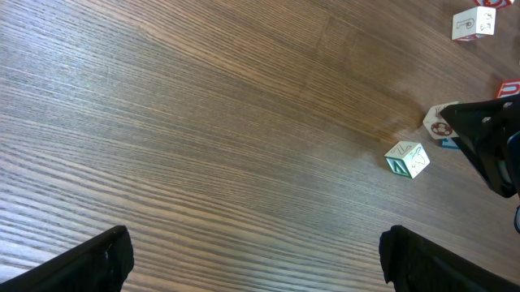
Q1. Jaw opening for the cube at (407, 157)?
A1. Roughly 44 millimetres

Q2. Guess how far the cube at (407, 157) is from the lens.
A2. Roughly 289 millimetres

